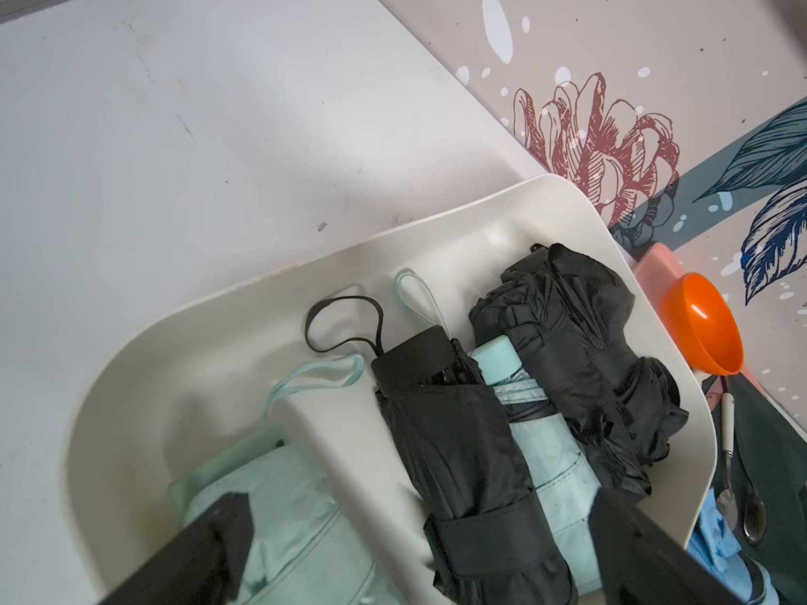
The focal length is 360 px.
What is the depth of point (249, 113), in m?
0.27
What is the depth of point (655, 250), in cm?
49.9
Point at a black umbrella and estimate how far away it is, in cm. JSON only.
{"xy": [559, 306], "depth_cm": 26.7}
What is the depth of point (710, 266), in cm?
52.1
